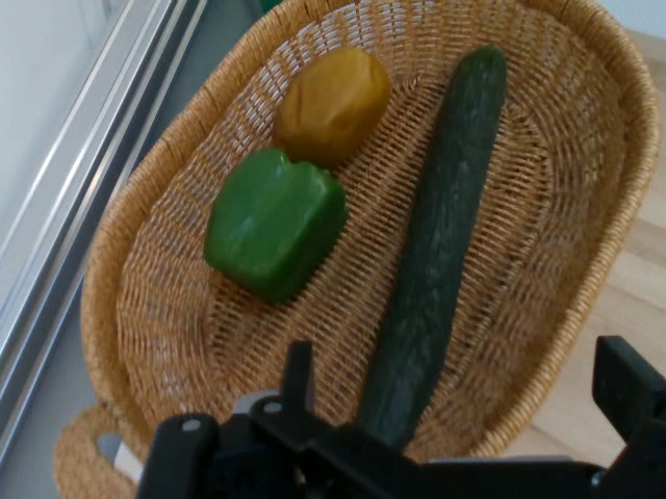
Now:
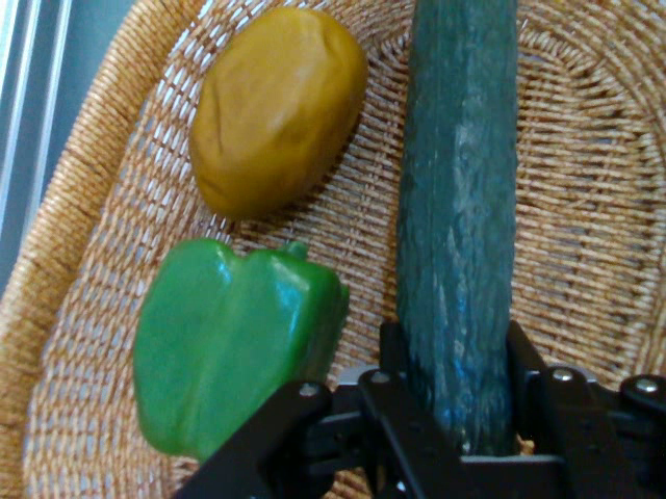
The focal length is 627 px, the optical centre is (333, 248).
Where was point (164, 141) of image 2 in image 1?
[255, 104]
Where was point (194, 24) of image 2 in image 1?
[292, 38]
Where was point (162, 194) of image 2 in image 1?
[244, 136]
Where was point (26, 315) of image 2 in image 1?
[153, 174]
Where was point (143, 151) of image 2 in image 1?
[242, 104]
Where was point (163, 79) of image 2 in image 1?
[266, 65]
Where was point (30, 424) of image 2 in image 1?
[134, 242]
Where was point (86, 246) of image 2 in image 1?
[195, 149]
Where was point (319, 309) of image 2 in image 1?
[331, 203]
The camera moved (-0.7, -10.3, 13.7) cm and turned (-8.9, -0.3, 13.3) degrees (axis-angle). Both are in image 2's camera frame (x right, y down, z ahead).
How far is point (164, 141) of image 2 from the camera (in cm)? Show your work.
In image 1: (255, 104)
Lens distortion: small
With the camera's turn undone = (255, 104) rotated by (8.9, 0.3, -13.3) degrees = (211, 21)
Disparity in y = 21 − 141 = -120 px
Pixels from centre = 21 − 248 = -227 px
Depth = (focal length × move down − pixels from centre × move ahead) / disparity = (627 × (-10.3) − (-227) × 13.7) / (-120) = (-6458.1 − (-3109.9)) / (-120) = -3348.2 / (-120) = 27.9 cm
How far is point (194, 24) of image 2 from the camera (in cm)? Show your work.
In image 1: (292, 38)
Lens distortion: small
With the camera's turn undone = (292, 38) rotated by (8.9, 0.3, -13.3) degrees = (231, -60)
Disparity in y = -60 − 24 = -84 px
Pixels from centre = -60 − 248 = -308 px
Depth = (focal length × move down − pixels from centre × move ahead) / disparity = (627 × (-10.3) − (-308) × 13.7) / (-84) = (-6458.1 − (-4219.6)) / (-84) = -2238.5 / (-84) = 26.6 cm
